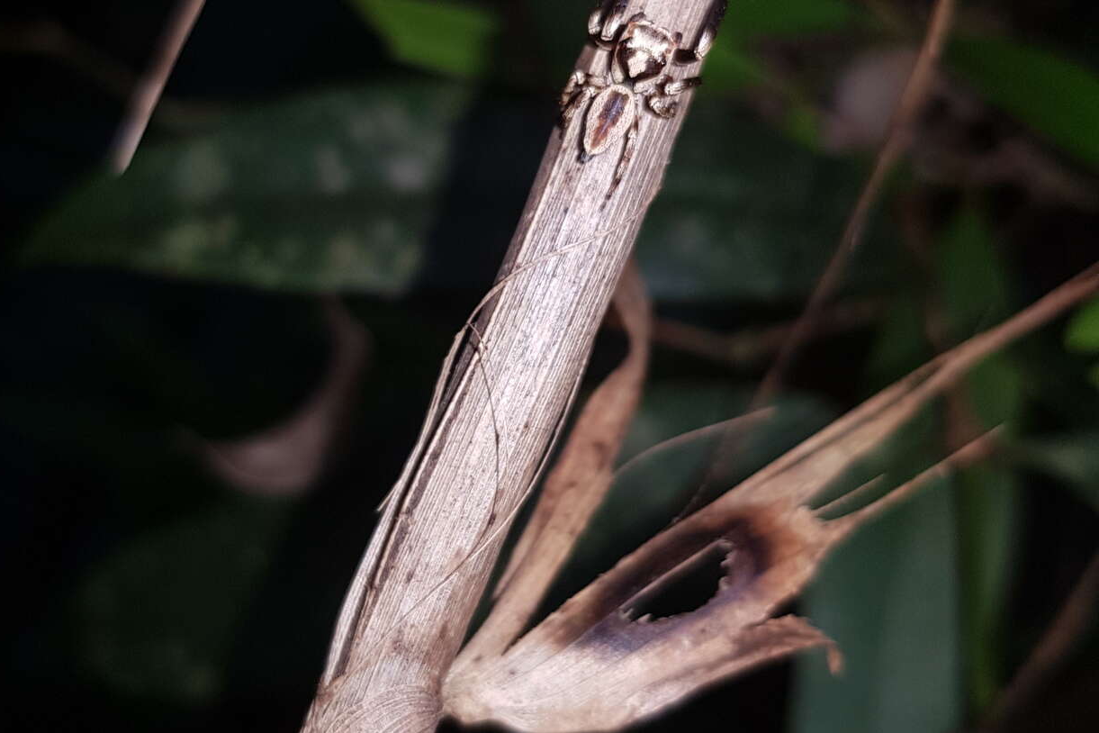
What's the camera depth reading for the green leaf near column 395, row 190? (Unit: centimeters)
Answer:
13.4
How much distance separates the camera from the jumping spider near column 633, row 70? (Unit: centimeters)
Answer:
7.0
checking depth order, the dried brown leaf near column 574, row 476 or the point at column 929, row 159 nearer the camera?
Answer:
dried brown leaf near column 574, row 476
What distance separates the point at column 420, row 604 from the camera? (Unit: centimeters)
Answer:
6.9
